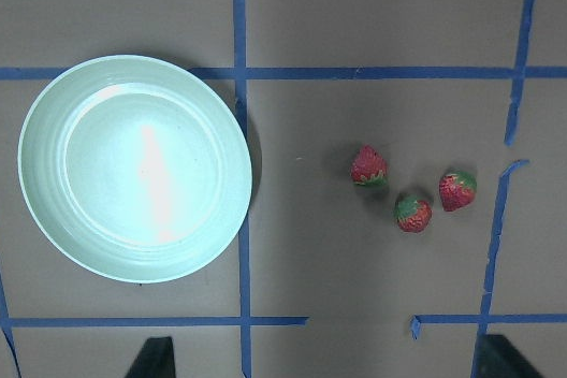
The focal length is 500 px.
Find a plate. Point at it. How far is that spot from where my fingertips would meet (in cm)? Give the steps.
Where the fingertips would meet: at (324, 347), depth ~ 15.9 cm
Plate: at (134, 160), depth ~ 44.3 cm
Ahead = object depth - fingertip depth = 44.3 - 15.9 = 28.4 cm
Right of the fingertips ~ -14.7 cm
Down from the fingertips ~ -9.6 cm
Straight-line distance = sqrt(ahead**2 + right**2 + down**2) = sqrt(28.4**2 + (-14.7)**2 + (-9.6)**2) = 33.4 cm
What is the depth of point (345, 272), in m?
0.485
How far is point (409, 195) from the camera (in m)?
0.461
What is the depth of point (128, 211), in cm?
45.6
